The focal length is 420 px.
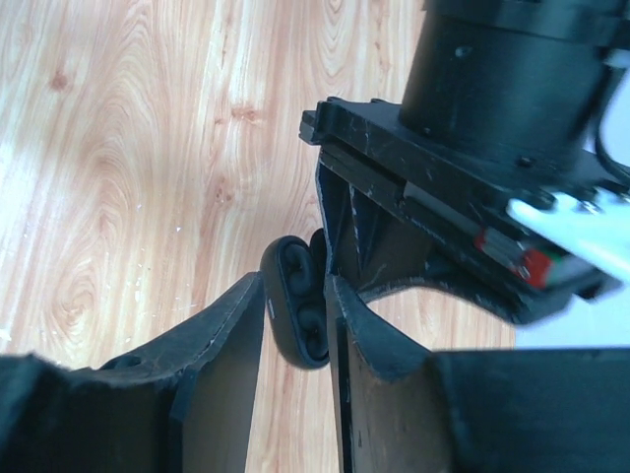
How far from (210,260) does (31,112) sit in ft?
0.645

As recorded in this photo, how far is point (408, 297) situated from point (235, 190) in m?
0.240

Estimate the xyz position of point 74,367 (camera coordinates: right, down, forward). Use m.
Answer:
(-0.199, 0.108, 0.346)

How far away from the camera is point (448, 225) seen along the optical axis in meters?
0.119

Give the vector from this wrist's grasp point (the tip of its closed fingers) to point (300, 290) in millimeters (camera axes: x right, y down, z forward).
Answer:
(0, 9, 58)

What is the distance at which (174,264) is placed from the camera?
392 millimetres

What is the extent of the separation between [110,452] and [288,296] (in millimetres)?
156

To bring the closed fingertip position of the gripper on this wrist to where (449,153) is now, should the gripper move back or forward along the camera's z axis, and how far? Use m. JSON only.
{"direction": "back", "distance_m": 0.035}

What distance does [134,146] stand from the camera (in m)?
0.387

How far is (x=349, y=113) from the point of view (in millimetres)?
136

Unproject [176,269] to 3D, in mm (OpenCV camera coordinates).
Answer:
(-129, 31, 392)

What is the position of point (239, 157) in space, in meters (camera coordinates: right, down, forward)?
(-0.077, -0.081, 0.432)

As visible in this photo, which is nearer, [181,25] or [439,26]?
[439,26]

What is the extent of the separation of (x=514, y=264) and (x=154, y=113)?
380 millimetres

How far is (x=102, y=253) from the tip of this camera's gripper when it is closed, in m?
0.280

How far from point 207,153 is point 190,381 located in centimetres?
37.6

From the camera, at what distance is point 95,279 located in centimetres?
36.0

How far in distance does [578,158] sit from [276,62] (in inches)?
15.78

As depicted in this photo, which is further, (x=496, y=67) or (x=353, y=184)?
(x=353, y=184)

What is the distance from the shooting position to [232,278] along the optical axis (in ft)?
1.362

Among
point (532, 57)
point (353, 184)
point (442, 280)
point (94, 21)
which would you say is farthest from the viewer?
point (94, 21)

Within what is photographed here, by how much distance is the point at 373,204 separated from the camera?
16.3cm

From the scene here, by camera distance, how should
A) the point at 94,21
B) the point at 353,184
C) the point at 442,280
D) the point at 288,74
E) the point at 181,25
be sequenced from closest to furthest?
the point at 442,280, the point at 353,184, the point at 94,21, the point at 181,25, the point at 288,74

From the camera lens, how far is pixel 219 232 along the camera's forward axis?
16.31 inches

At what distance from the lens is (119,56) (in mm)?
390

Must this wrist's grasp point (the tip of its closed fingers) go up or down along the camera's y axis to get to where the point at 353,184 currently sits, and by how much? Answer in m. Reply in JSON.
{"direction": "up", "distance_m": 0.036}
